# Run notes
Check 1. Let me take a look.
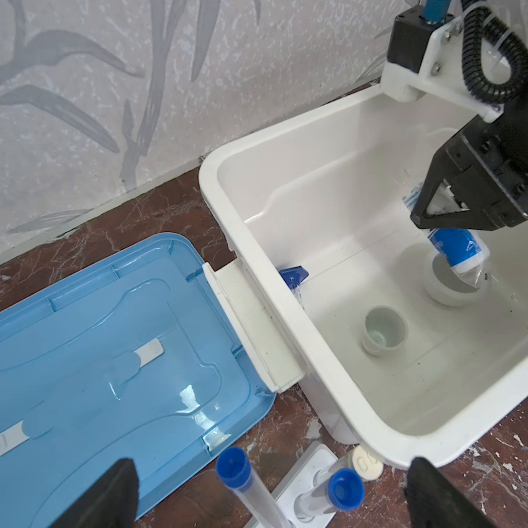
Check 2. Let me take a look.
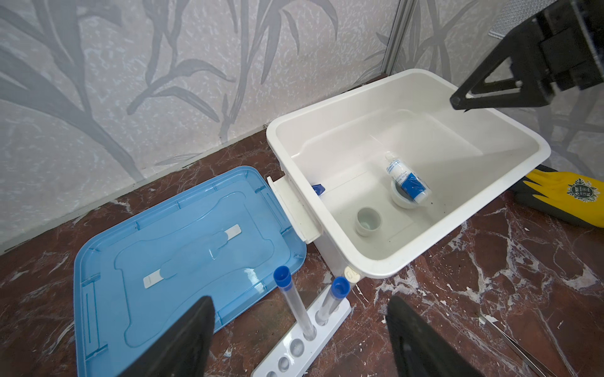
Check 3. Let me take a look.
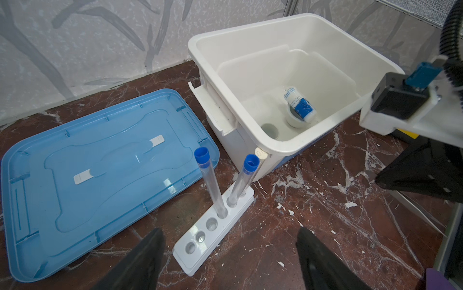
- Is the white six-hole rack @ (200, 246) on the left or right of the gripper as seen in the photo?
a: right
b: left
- b
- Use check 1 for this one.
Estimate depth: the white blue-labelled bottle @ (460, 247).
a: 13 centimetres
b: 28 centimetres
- b
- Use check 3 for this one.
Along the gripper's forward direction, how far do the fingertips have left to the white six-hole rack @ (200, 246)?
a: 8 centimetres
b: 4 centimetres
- a
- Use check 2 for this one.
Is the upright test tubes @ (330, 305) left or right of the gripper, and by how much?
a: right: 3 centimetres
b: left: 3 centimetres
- a
